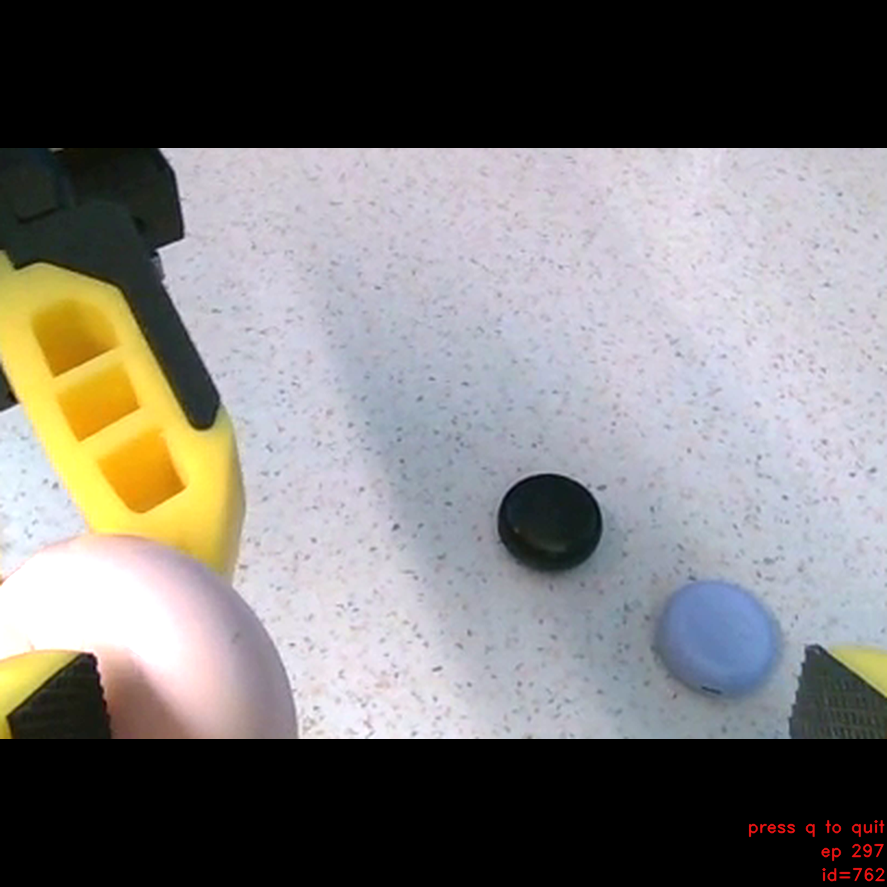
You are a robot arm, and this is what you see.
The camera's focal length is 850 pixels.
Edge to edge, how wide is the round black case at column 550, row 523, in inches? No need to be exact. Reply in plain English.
I'd estimate 2in.
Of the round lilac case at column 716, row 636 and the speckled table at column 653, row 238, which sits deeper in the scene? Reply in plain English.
The speckled table, I'd say.
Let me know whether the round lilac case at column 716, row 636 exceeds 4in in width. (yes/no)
no
